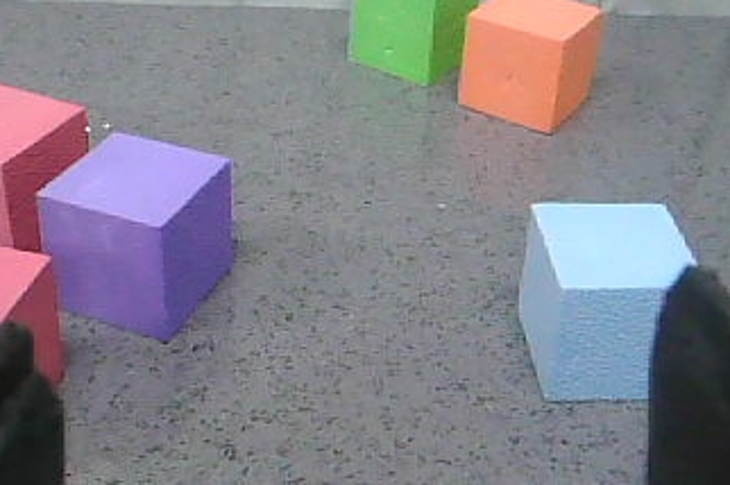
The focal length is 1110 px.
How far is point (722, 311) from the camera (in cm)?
9.9
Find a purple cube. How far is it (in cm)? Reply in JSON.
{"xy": [139, 214], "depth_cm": 45.6}
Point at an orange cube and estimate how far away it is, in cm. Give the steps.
Position in the image: (531, 44)
Edges: (465, 42), (592, 74)
Apparent size = sqrt((592 - 465)^2 + (74 - 42)^2) = 131 px
Actual size: about 8.1 cm
Distance from the camera = focal length * actual size / apparent size = 1110 * 8.1 / 131 = 68.6 cm
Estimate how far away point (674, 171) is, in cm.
62.0
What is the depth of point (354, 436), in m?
0.437
